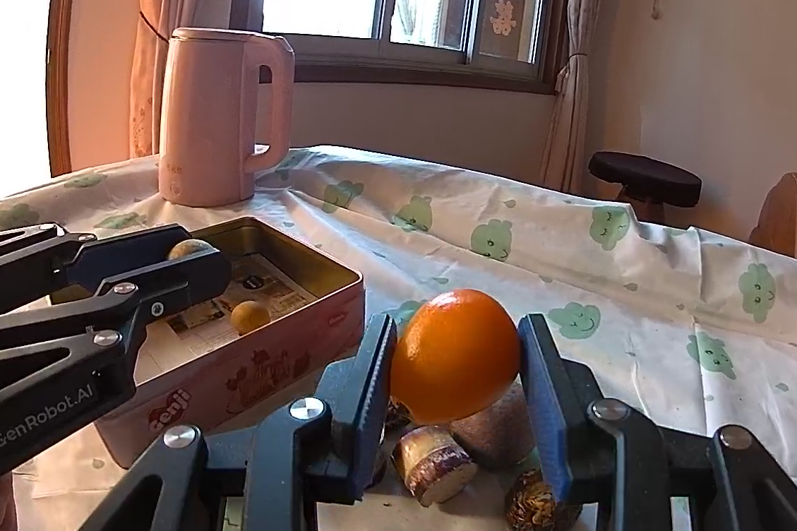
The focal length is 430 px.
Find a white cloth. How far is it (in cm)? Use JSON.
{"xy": [626, 292], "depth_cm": 38.8}
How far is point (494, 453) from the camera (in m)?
0.18
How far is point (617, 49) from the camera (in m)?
2.38
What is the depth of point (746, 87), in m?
1.90
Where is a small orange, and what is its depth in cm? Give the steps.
Pixel: (457, 349)
Endpoints: (403, 404), (505, 311)
Size in pixels = sqrt((505 - 403)^2 + (404 - 311)^2) = 138 px
Real size: about 3.6 cm
Distance from the camera = focal length * real size / size in pixels = 430 * 3.6 / 138 = 11.2 cm
